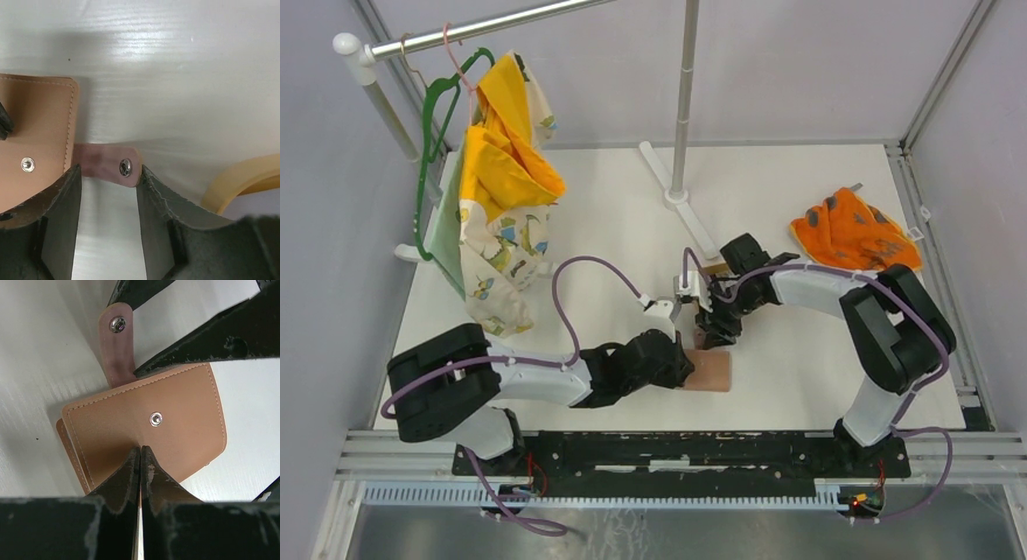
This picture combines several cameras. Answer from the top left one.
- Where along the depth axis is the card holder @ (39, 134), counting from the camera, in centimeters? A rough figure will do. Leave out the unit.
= 14
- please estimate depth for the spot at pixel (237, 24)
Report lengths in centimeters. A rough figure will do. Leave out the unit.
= 14
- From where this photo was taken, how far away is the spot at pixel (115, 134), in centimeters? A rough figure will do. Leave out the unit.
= 16
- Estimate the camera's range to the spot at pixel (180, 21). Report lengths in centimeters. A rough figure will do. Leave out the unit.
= 15
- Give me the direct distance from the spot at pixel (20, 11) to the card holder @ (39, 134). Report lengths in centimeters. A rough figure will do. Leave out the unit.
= 8
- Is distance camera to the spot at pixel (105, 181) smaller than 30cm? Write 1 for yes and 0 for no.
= 1
